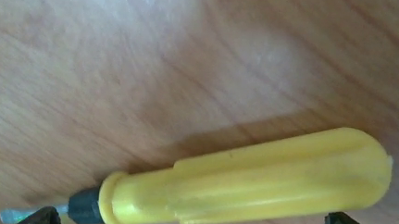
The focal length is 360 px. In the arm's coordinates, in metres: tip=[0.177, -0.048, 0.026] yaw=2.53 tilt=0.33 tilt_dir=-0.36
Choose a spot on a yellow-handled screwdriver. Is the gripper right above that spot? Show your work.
Yellow-handled screwdriver: pixel (253, 179)
Where the gripper would land: (200, 205)
Gap right in the image ≈ 0.013 m
Gap up in the image ≈ 0.011 m
Image right, in the arm's axes = (cos(yaw), sin(yaw)) = (cos(2.53), sin(2.53)) = (-0.819, 0.574)
Image up, in the arm's axes = (-sin(yaw), cos(yaw)) = (-0.574, -0.819)
Move = gap right × image right + gap up × image up = 0.013 × (-0.819, 0.574) + 0.011 × (-0.574, -0.819) = (-0.017, -0.002) m
New position = tip + move = (0.177, -0.048) + (-0.017, -0.002) = (0.160, -0.050) m
Distance to move = √((-0.017)² + (-0.002)²) = 0.017 m
Lined up (within 0.02 m)? 0.017 < 0.02, so yes
